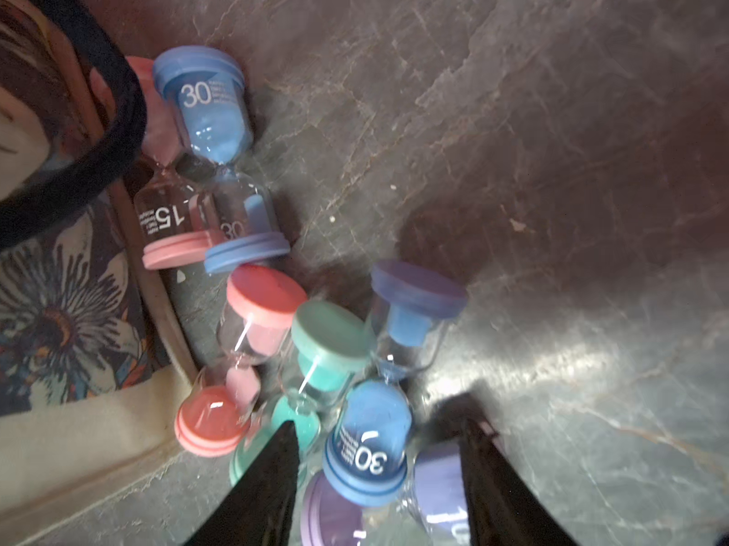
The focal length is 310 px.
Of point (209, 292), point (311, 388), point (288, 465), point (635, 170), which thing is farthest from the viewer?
point (209, 292)

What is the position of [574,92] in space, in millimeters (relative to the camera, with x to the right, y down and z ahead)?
(88, -71, 124)

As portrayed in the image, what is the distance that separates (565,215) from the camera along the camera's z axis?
131mm

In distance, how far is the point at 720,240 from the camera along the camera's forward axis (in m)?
0.113

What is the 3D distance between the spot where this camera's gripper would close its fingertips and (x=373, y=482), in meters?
0.057

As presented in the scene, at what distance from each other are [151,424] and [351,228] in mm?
170

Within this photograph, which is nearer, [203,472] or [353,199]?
[353,199]

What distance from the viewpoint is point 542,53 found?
0.416ft

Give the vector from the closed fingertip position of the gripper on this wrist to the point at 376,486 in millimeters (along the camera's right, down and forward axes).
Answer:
(2, 40, 42)

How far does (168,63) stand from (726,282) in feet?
0.840

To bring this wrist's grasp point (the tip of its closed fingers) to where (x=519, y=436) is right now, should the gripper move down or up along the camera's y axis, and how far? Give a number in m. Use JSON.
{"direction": "down", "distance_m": 0.026}

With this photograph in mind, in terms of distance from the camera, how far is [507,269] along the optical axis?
0.143 m

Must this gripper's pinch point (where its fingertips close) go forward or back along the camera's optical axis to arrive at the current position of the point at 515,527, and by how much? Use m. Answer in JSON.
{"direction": "back", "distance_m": 0.037}

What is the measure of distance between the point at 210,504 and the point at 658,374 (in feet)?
0.972

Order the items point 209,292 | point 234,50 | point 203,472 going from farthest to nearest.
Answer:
point 203,472, point 209,292, point 234,50

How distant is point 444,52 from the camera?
14.1 cm

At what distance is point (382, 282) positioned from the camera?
126mm

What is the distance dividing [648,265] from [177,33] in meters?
0.284

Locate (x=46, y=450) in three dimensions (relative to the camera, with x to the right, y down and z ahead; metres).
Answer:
(-0.145, 0.076, 0.147)

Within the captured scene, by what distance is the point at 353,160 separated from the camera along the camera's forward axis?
164 mm

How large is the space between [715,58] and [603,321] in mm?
99

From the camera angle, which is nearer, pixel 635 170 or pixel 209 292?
pixel 635 170

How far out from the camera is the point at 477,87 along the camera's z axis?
13.8 cm

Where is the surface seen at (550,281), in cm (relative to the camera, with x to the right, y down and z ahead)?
(8.5, 0.3, 13.6)

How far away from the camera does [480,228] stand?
5.69 inches

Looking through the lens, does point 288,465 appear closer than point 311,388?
Yes

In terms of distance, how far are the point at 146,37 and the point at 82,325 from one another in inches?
7.03
